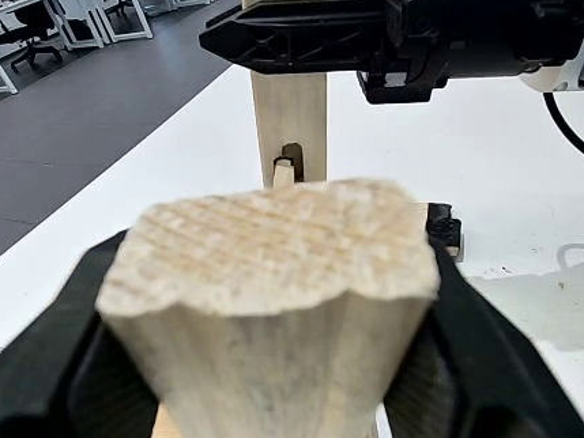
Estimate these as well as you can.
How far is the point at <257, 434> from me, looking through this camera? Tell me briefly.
The range from the camera to the point at <257, 434> is 7.8 centimetres.
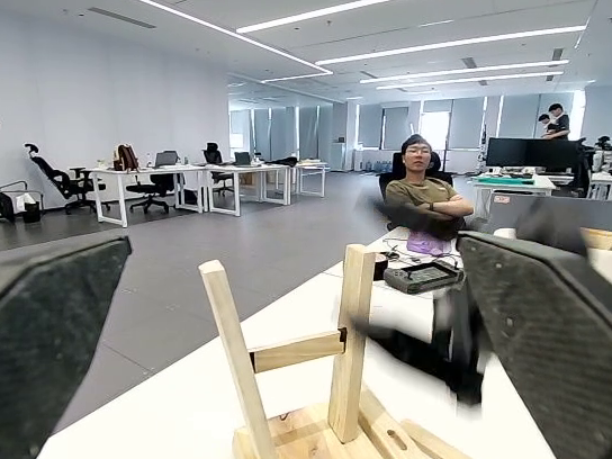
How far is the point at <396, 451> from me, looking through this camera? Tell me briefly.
The range from the camera to the point at <396, 451> is 33.1 centimetres.
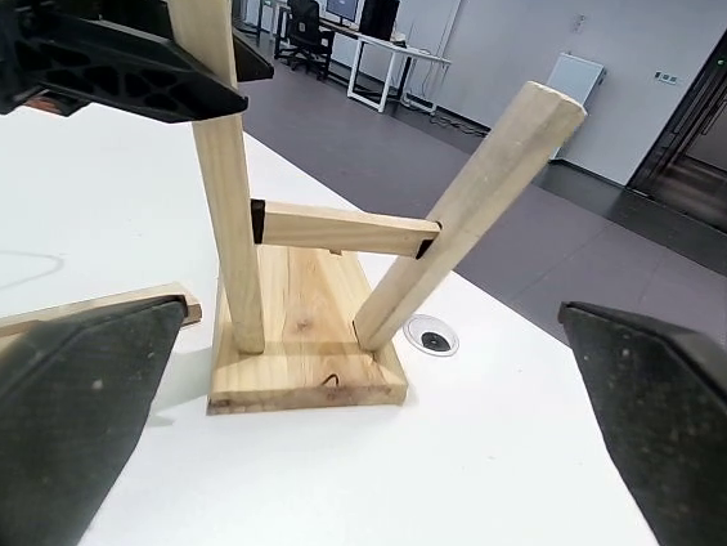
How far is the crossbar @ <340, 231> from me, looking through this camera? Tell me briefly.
The range from the camera to the crossbar @ <340, 231> is 22.9 centimetres.
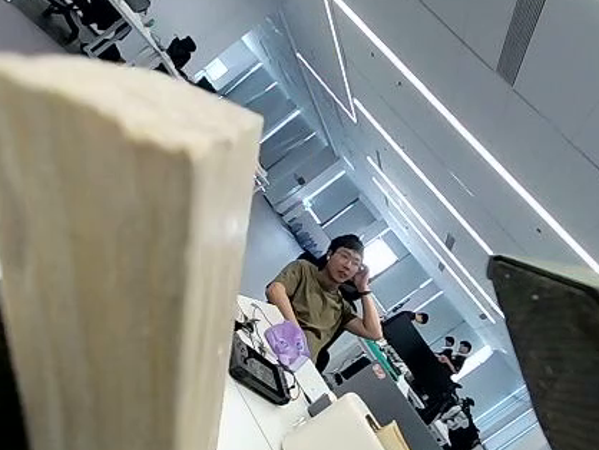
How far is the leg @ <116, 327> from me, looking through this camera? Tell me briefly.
The range from the camera to the leg @ <116, 327> is 5.1 centimetres.
